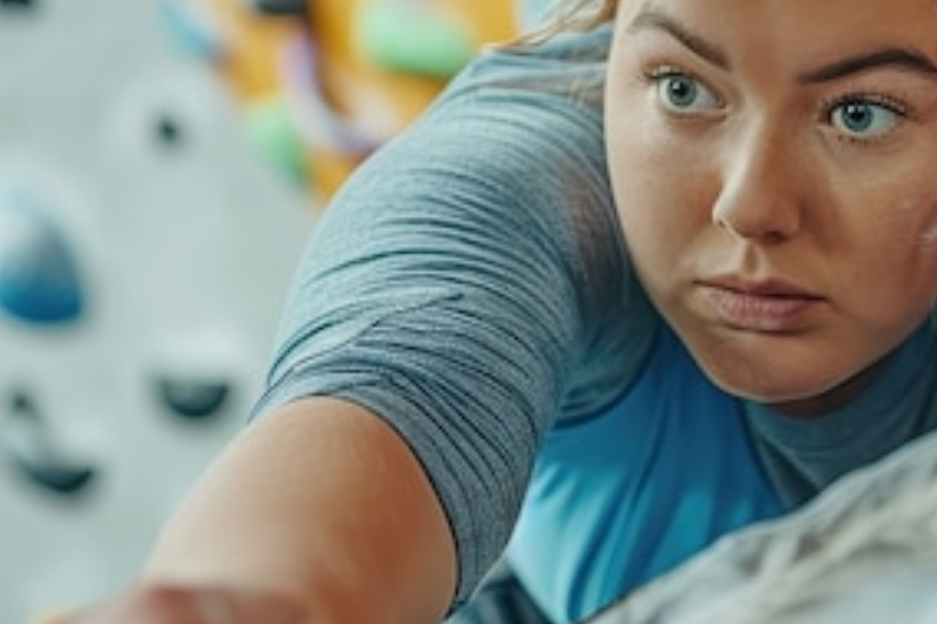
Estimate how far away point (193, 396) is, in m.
1.54
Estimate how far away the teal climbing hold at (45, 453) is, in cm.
157.2
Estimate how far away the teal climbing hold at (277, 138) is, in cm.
147.8
